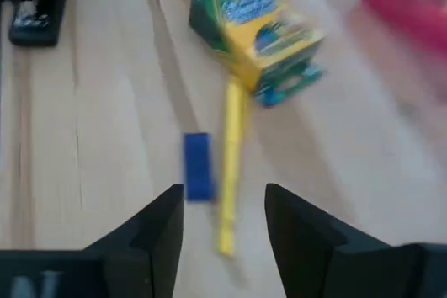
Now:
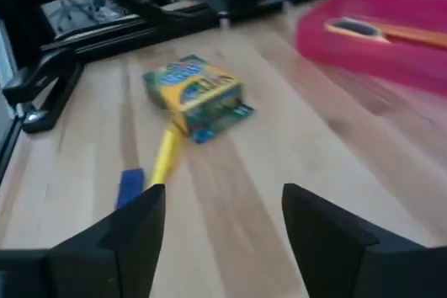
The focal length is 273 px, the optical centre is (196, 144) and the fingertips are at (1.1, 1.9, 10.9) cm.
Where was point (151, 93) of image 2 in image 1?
[198, 18]
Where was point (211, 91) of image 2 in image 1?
[292, 44]
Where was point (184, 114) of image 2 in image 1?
[261, 72]
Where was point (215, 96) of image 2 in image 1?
[296, 53]
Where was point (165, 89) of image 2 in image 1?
[232, 27]
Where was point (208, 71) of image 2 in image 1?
[283, 10]
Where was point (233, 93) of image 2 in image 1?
[311, 50]
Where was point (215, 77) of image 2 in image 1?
[291, 22]
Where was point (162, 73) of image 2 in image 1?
out of view
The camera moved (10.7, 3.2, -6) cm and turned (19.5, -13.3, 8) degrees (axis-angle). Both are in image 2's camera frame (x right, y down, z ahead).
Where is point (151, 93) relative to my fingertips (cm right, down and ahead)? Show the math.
Match in image 1: (198, 18)
Lens distortion: small
Corrected for the turn = (198, 18) rotated by (-19.5, 13.3, -8) degrees = (250, 114)
Shift in x = 250 - 151 = 99 px
Pixels from centre = 250 - 196 = 54 px
Depth = (focal length * move right - pixels from centre * move ahead) / shift = (273 * 10.7 - 54 * (-6)) / 99 = (2921.1 - (-324)) / 99 = 3245.1 / 99 = 32.8 cm
Right of the camera = (x - centre x) * depth / focal length = (151 - 196) * 32.8 / 273 = -5.4 cm
Down from the camera = (y - centre y) * depth / focal length = (93 - 144) * 32.8 / 273 = -6.1 cm
From the fingertips = (right, down, depth) - fingertips = (-5.4, -6.1, 32.8) - (1.1, 1.9, 10.9) = (-6.5, -8.0, 21.9) cm
Would closing now pinch that exact spot? no
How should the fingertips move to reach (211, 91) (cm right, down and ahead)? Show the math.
Match in image 1: (292, 44)
Lens distortion: small
Corrected for the turn = (292, 44) rotated by (-19.5, 13.3, -8) degrees = (351, 119)
Shift in x = 351 - 211 = 140 px
Pixels from centre = 351 - 196 = 155 px
Depth = (focal length * move right - pixels from centre * move ahead) / shift = (273 * 10.7 - 155 * (-6)) / 140 = (2921.1 - (-930)) / 140 = 3851.1 / 140 = 27.5 cm
Right of the camera = (x - centre x) * depth / focal length = (211 - 196) * 27.5 / 273 = 1.5 cm
Down from the camera = (y - centre y) * depth / focal length = (91 - 144) * 27.5 / 273 = -5.3 cm
From the fingertips = (right, down, depth) - fingertips = (1.5, -5.3, 27.5) - (1.1, 1.9, 10.9) = (0.4, -7.2, 16.6) cm
Would closing now pinch that exact spot? no
